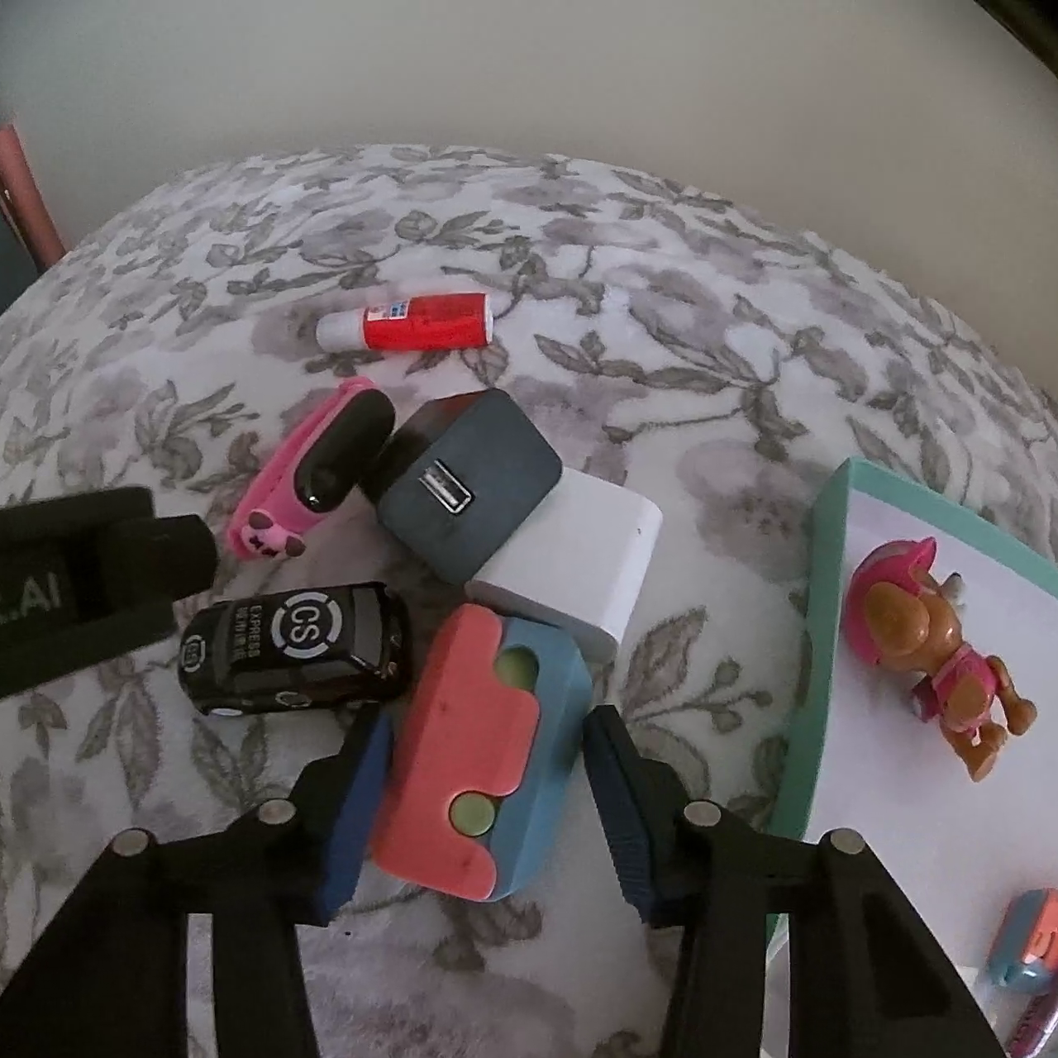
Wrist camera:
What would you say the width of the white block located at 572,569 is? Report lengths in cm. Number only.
3.4
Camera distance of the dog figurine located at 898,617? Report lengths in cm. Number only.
10.0
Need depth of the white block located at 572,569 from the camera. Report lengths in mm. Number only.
122
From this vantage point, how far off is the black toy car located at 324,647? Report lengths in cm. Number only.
11.7
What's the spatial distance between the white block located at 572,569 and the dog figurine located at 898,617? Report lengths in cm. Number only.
9.0
